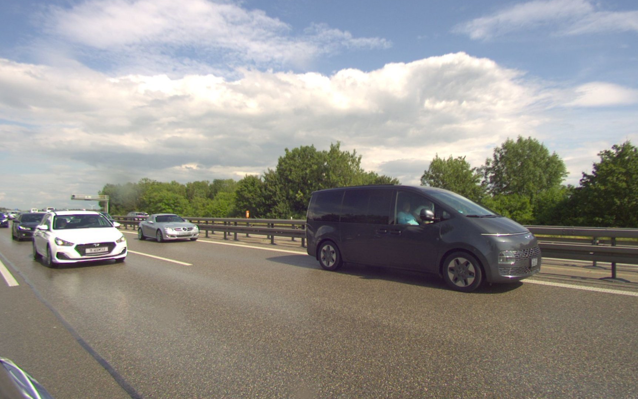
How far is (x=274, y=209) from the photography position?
5558 cm

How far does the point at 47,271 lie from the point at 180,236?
7.91 metres

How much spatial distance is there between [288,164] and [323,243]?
46866 millimetres

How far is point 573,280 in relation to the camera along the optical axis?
720 centimetres

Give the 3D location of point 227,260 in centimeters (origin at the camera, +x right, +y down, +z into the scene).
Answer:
(-266, 172, 1078)

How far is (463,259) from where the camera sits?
629 centimetres

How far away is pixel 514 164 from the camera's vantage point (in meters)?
35.4

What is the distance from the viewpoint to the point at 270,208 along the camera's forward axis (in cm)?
5627

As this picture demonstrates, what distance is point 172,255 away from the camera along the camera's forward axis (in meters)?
12.2

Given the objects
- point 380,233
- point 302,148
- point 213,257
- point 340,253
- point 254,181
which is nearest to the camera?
point 380,233

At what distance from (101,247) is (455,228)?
9062 mm

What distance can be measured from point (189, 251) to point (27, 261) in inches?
179

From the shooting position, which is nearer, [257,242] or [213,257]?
[213,257]

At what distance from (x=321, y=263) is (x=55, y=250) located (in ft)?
23.0

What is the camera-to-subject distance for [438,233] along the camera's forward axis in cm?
672

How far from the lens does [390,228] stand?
740 centimetres

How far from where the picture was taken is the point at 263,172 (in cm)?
6085

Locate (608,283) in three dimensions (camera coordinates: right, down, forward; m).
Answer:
(5.42, 1.52, 6.80)

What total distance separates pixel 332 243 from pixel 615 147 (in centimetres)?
2964

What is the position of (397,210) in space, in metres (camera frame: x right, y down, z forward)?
(1.85, 0.25, 8.70)

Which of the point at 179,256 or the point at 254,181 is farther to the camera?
the point at 254,181

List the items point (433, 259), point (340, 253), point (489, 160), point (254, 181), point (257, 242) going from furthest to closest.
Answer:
point (254, 181)
point (489, 160)
point (257, 242)
point (340, 253)
point (433, 259)
